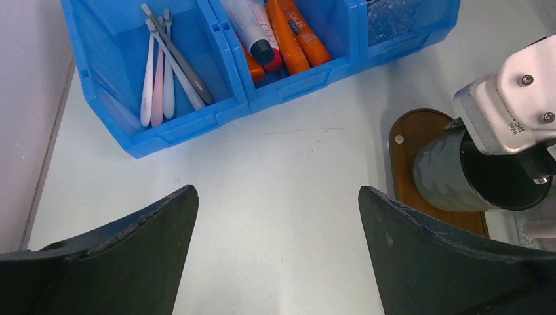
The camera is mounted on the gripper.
Question: Euclidean distance, fingertips → the blue bin at (109, 31)? Report lengths in inches. Digits only.
Answer: 16.5

Question: Please say if the brown wooden tray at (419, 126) is on the left or right of the tool.
Answer: right

Question: Along the gripper's pointing direction, would the brown wooden tray lie beyond a 10 inches advance? Yes or no?
Answer: No.

